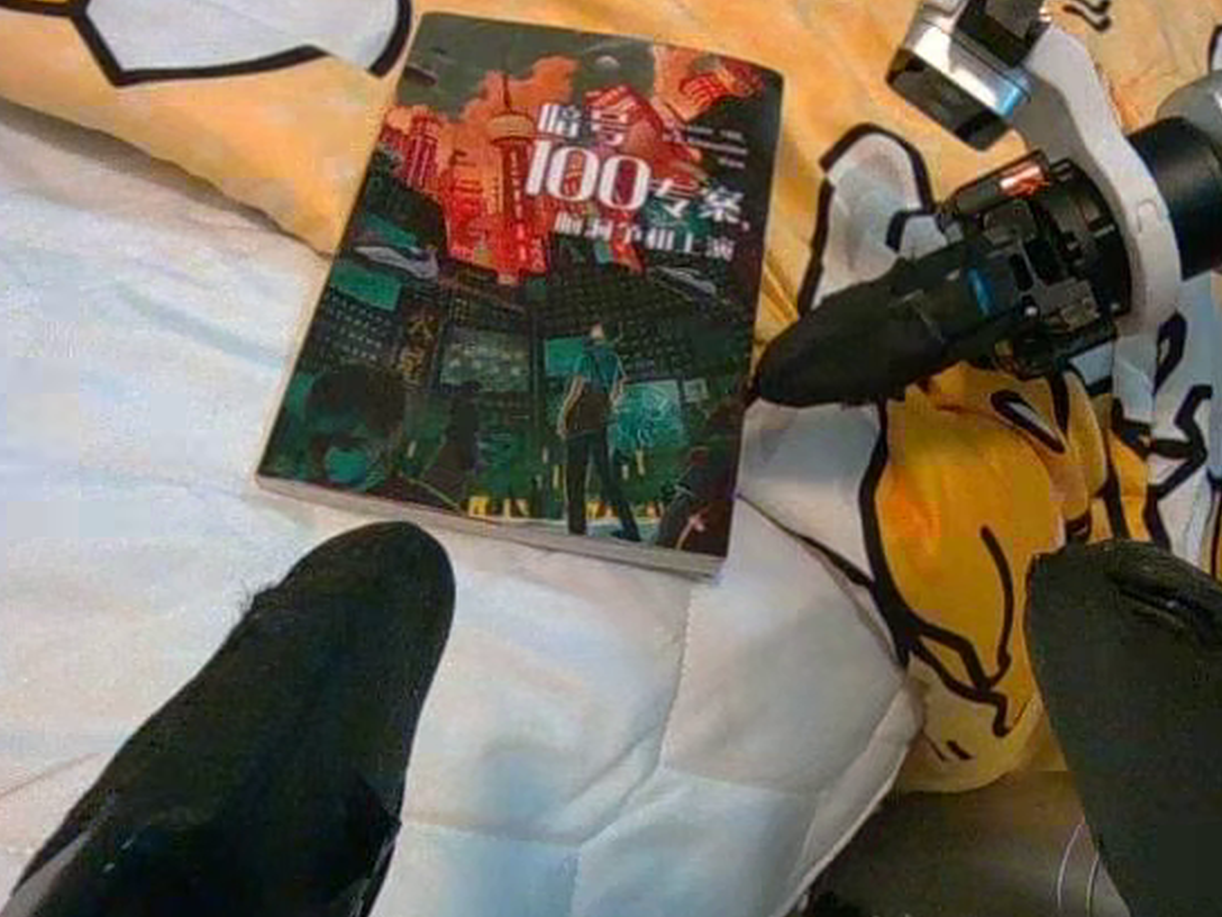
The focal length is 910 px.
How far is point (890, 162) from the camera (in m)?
0.365
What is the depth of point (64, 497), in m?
0.253
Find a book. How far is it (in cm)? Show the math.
Location: (542, 275)
Opposite edges: (344, 232), (754, 326)
Span in the image = sqrt((754 - 344)^2 + (326 - 232)^2) = 421 px
Actual span ≈ 13.8 cm
Depth = focal length * actual span / span in the image = 910 * 13.8 / 421 = 29.8 cm
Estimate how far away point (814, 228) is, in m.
0.343
